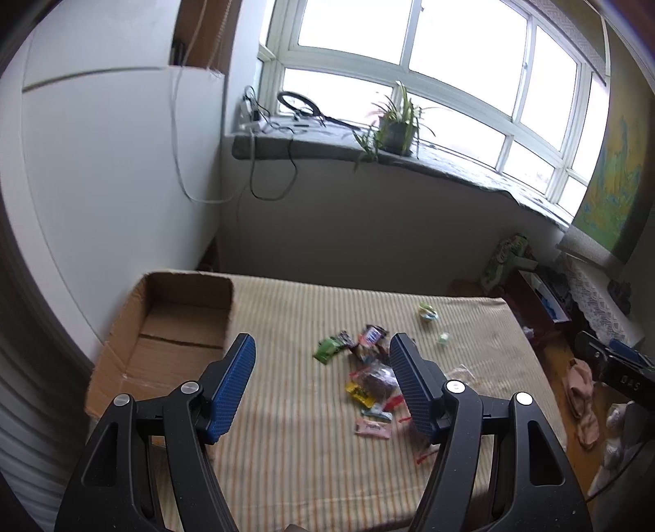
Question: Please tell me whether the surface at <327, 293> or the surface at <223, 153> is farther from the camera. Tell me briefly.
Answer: The surface at <223, 153>, by depth.

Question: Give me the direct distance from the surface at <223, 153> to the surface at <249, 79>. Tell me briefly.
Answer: Somewhere around 34.1 cm.

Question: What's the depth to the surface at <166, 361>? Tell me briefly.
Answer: The depth is 29.5 cm.

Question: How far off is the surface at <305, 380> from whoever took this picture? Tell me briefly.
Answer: I'd estimate 32.4 cm.

